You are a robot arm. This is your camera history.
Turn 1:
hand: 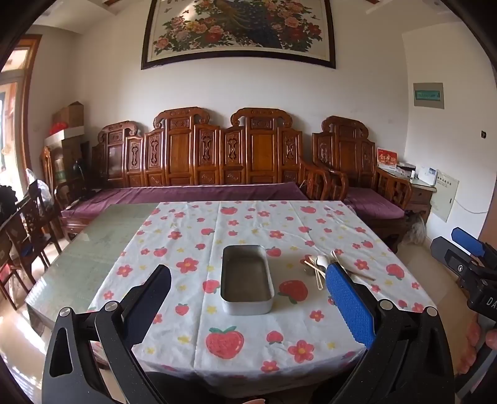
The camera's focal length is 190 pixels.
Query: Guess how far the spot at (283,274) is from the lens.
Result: The spot at (283,274) has a depth from the camera of 523 mm.
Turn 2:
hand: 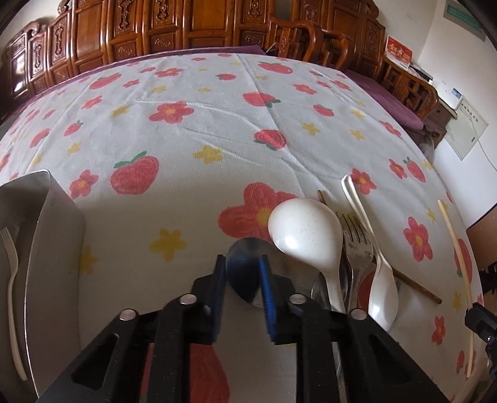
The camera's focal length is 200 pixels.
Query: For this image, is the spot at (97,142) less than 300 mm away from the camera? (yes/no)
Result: yes
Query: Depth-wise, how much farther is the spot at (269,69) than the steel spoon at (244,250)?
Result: Measured from the camera, the spot at (269,69) sits behind the steel spoon at (244,250) by 245 mm.
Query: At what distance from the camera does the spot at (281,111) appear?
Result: The camera is separated from the spot at (281,111) by 250 mm.
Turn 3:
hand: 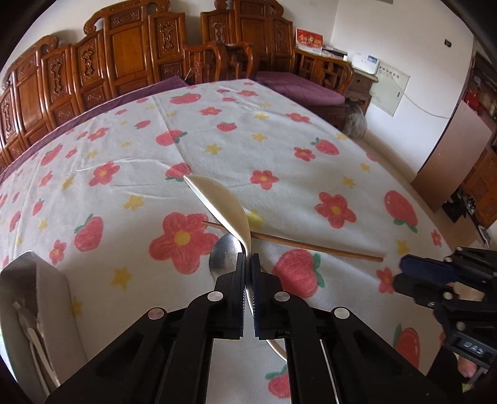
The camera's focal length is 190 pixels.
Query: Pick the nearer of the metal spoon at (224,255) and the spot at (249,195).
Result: Of the metal spoon at (224,255) and the spot at (249,195), the lower depth value goes to the metal spoon at (224,255).
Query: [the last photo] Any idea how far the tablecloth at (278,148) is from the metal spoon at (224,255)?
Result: distance from the tablecloth at (278,148) to the metal spoon at (224,255) is roughly 198 mm
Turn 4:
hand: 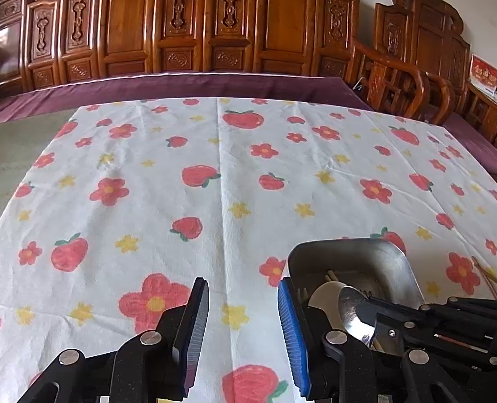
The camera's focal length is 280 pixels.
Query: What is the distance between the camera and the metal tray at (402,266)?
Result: The depth of the metal tray at (402,266) is 233 mm.
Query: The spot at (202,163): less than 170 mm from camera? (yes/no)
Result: no
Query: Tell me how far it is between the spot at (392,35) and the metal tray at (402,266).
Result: The spot at (392,35) and the metal tray at (402,266) sit about 1364 mm from each other.
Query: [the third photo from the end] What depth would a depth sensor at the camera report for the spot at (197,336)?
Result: Measured from the camera, the spot at (197,336) is 61 mm away.
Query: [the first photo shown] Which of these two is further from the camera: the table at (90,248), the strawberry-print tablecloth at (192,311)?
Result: Looking at the table at (90,248) and the strawberry-print tablecloth at (192,311), the one further back is the table.
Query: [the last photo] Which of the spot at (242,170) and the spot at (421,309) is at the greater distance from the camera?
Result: Of the pair the spot at (242,170) and the spot at (421,309), the one farther out is the spot at (242,170).
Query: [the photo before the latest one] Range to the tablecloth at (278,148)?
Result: In camera coordinates, the tablecloth at (278,148) has a depth of 285 mm.
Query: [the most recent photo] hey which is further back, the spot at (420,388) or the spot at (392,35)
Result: Measured from the camera, the farther of the spot at (420,388) and the spot at (392,35) is the spot at (392,35).
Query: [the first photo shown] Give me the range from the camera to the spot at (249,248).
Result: The scene depth at the spot at (249,248) is 565 mm.
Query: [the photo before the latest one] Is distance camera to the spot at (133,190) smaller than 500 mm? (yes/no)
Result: yes
